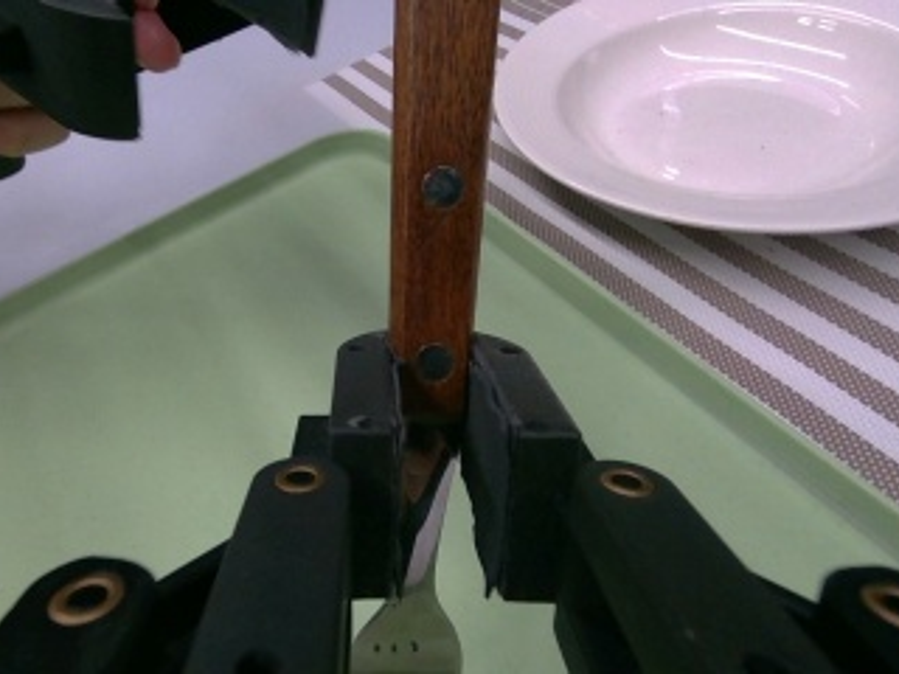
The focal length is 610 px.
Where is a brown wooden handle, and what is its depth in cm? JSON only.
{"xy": [445, 35], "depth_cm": 7.2}
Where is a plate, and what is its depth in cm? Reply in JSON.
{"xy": [729, 116], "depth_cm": 28.6}
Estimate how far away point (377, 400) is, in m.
0.080
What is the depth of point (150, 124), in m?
0.412
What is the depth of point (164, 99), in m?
0.433
